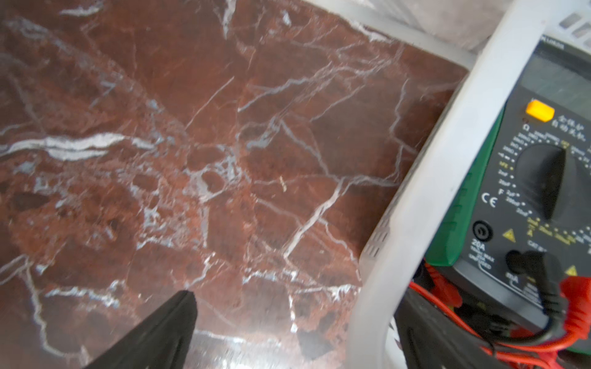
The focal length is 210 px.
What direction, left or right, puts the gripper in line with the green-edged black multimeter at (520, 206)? Right for the green-edged black multimeter at (520, 206).
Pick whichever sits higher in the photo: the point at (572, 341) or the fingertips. In the photo, the fingertips appear higher than the point at (572, 341).
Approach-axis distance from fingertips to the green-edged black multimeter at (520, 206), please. Approximately 0.037m.
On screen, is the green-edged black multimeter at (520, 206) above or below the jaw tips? The green-edged black multimeter at (520, 206) appears above the jaw tips in the photo.
